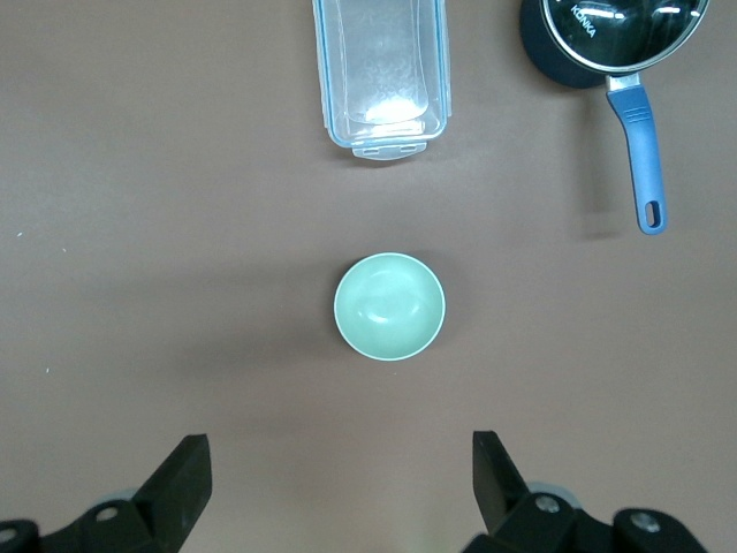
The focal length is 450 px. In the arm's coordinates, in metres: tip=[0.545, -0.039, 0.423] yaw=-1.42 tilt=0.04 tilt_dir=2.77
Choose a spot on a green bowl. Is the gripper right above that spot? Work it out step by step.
Green bowl: at (390, 307)
Where the gripper would land: (366, 274)
Offset right in the picture: about 0.032 m
Offset up in the picture: about -0.045 m
Picture right, in the arm's axes = (cos(yaw), sin(yaw)) = (cos(-1.42), sin(-1.42)) = (0.150, -0.989)
Picture up, in the arm's axes = (-sin(yaw), cos(yaw)) = (0.989, 0.150)
Move = offset right * picture right + offset up * picture up = 0.032 * (0.150, -0.989) + (-0.045) * (0.989, 0.150) = (-0.040, -0.038) m
New position = tip + move = (0.545, -0.039) + (-0.040, -0.038) = (0.505, -0.077) m
Length of the move = sqrt((-0.040)^2 + (-0.038)^2) = 0.055 m
Lined up (within 0.02 m)? 0.055 >= 0.02, so no
